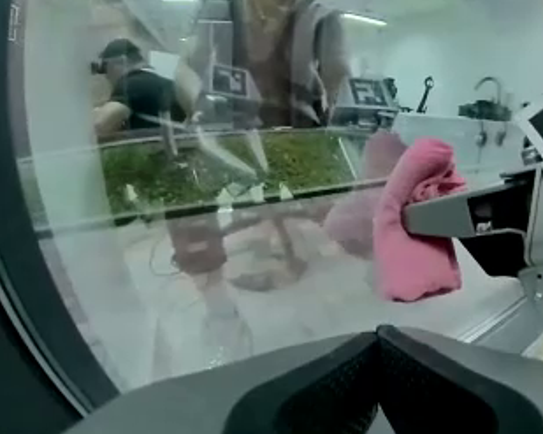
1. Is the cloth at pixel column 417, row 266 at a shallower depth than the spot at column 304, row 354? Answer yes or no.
no
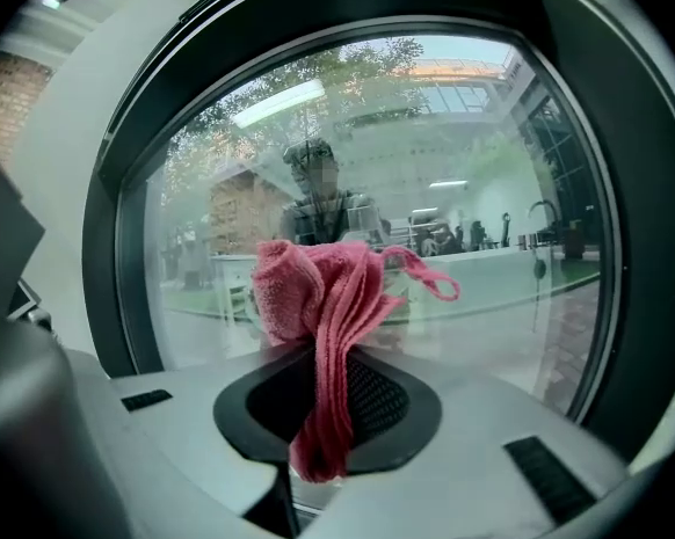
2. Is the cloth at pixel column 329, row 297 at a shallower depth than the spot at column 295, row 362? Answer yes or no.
no
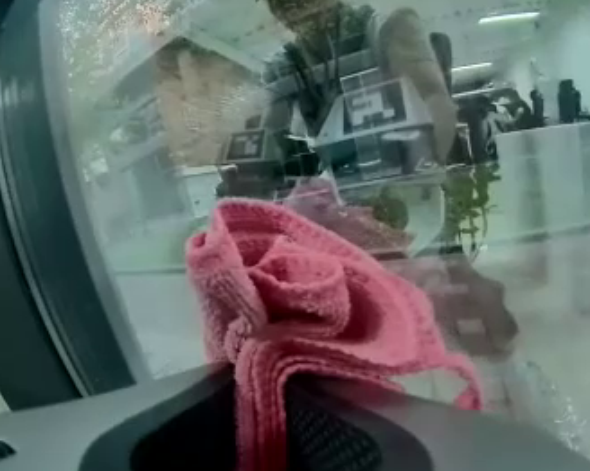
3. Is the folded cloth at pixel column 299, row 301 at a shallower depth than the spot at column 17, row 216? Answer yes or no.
yes
